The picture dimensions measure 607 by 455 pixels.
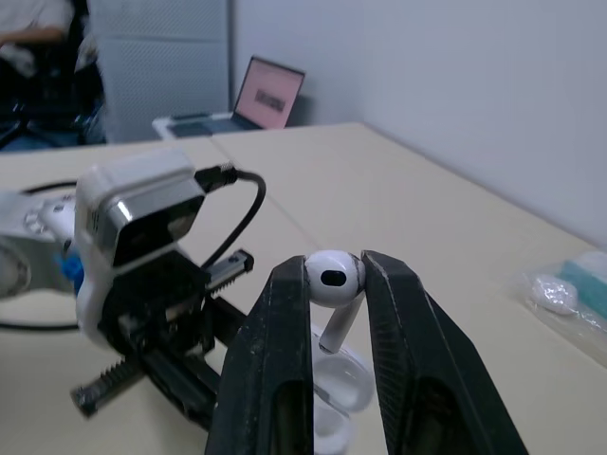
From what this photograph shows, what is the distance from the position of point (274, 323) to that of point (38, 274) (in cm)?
24.3

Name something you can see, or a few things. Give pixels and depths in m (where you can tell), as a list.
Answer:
- white earbud (334, 278): 0.094 m
- open case (334, 384)

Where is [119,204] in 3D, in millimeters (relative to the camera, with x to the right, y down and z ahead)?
(-75, -10, 148)

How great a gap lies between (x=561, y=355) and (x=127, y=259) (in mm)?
413

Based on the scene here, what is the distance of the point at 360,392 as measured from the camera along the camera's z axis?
0.126 meters

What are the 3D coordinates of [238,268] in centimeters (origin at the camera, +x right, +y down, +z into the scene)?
(-4.0, 2.3, 22.0)

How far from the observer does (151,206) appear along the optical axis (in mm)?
154

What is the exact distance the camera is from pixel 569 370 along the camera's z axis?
0.357 m

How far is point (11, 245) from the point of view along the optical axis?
0.227 meters

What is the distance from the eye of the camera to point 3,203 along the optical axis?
24.1 centimetres

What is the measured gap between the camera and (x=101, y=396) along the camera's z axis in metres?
0.173

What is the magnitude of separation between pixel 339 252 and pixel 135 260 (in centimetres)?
12.2

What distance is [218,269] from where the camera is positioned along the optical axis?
8.38 inches

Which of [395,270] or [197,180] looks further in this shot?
[197,180]

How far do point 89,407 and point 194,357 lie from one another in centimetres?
5.1

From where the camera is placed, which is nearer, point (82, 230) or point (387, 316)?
point (387, 316)

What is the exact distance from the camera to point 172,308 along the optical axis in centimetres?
18.2

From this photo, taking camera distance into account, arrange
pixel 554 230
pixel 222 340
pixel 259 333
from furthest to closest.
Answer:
pixel 554 230 > pixel 222 340 > pixel 259 333
